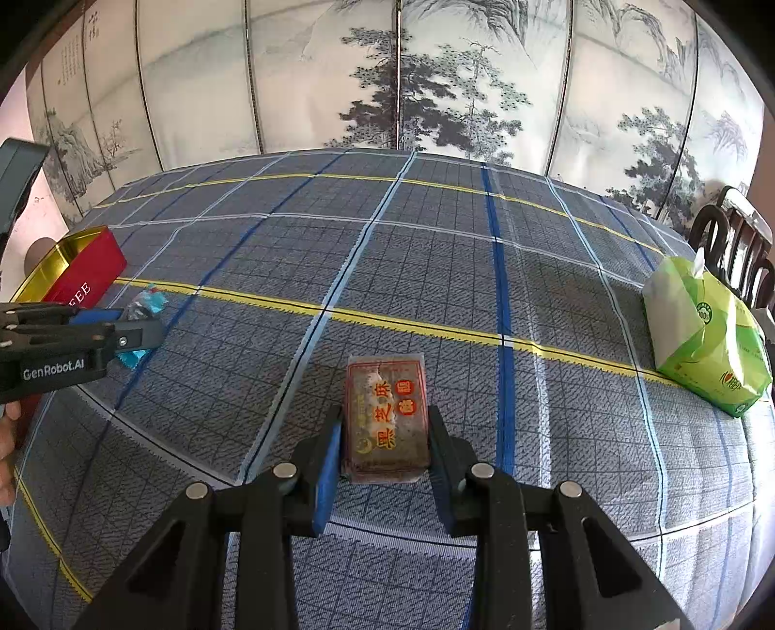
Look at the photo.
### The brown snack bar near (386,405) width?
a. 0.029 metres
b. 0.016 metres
a

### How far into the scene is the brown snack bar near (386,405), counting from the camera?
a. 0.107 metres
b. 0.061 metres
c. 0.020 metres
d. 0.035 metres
a

